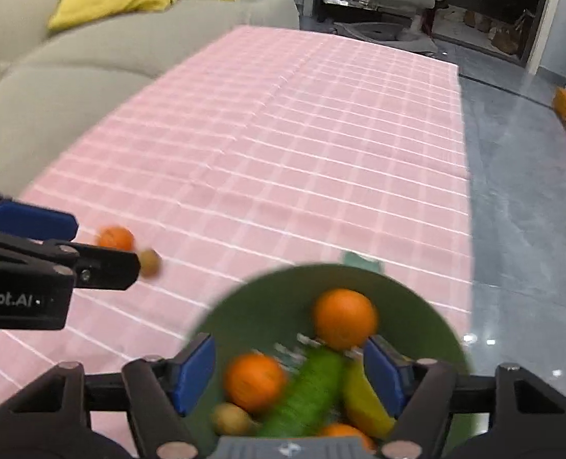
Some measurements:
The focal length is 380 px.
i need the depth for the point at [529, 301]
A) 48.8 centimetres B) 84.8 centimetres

B

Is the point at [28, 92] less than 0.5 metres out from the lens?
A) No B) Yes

A

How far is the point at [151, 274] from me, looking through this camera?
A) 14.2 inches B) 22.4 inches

A

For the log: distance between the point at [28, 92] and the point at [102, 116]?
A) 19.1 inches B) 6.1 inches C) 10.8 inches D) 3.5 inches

C

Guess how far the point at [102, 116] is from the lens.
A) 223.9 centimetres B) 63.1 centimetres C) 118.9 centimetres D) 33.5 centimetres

B

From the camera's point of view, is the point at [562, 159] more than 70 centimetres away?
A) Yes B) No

A

